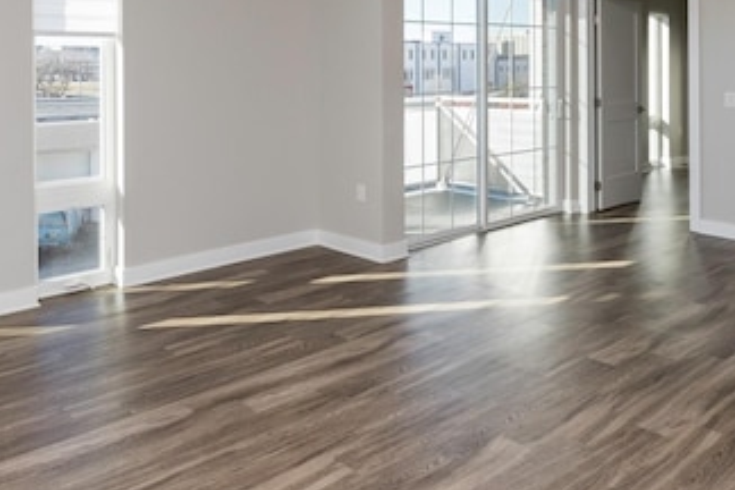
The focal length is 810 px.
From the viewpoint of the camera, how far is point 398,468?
9.32ft

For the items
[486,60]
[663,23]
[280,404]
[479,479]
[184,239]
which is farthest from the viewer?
[663,23]

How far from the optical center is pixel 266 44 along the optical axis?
5.57 meters

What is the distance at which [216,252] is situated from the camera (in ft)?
18.0

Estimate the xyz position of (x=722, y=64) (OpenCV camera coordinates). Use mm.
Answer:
(2731, -1415, 6436)

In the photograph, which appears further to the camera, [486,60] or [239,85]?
[486,60]

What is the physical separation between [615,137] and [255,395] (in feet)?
17.7

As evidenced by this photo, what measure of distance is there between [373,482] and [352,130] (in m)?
3.43

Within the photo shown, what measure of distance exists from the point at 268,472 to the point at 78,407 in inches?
37.9

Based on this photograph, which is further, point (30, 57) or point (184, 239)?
point (184, 239)

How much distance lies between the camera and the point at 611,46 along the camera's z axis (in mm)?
7464

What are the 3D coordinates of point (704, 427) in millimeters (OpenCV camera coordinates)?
(1243, 668, 3227)

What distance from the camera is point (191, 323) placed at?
4339 millimetres

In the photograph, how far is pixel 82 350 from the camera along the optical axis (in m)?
3.88

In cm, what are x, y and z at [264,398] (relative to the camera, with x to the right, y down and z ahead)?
(-44, 63, 339)

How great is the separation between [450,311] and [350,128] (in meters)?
1.81

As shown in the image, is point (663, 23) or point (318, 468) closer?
point (318, 468)

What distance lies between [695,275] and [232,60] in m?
3.34

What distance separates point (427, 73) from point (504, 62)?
1033 mm

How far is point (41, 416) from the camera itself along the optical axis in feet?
10.3

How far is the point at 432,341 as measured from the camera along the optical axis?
411 centimetres

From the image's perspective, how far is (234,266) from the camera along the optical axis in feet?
18.1

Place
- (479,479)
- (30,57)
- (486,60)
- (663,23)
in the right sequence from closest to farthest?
1. (479,479)
2. (30,57)
3. (486,60)
4. (663,23)
